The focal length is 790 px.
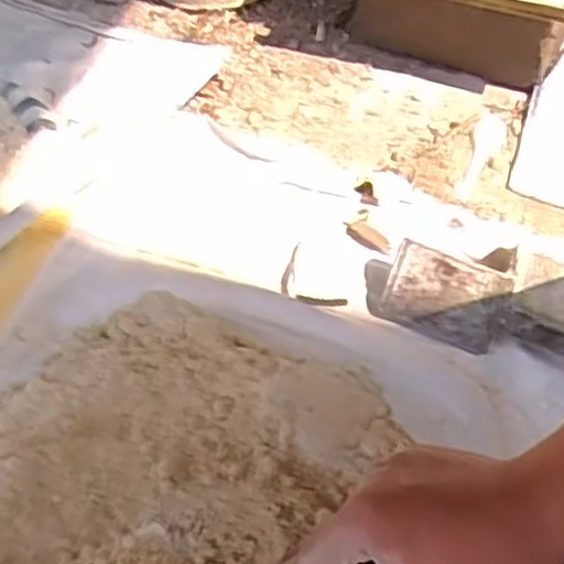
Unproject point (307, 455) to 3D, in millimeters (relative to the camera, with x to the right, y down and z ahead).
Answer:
(19, 122, 570)

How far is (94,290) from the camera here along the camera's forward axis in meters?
0.68

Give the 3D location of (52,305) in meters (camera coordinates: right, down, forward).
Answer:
(-0.190, 0.019, 0.675)

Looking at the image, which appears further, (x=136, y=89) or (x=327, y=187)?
(x=136, y=89)

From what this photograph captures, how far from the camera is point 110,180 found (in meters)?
0.73

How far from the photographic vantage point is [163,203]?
721mm

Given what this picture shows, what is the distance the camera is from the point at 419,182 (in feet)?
2.31

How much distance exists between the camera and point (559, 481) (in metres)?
0.36

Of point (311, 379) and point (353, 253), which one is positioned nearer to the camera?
point (311, 379)

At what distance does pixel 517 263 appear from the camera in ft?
1.94

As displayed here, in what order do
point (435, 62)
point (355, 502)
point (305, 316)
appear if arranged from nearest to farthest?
point (355, 502) → point (305, 316) → point (435, 62)

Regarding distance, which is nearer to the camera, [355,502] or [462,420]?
[355,502]

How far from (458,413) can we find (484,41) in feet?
1.24

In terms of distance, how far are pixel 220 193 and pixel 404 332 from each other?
21.9 cm

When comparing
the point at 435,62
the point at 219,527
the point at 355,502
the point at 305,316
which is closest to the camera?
the point at 355,502

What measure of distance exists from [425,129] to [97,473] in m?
0.43

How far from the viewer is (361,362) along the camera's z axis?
615 mm

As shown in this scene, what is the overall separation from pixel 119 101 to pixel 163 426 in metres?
0.36

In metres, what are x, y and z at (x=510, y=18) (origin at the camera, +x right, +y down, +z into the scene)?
(0.211, -0.243, 0.694)

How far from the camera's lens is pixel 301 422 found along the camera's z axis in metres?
0.58

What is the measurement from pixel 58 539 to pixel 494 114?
0.53 metres

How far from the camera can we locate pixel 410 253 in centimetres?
61.0

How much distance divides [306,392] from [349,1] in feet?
1.59
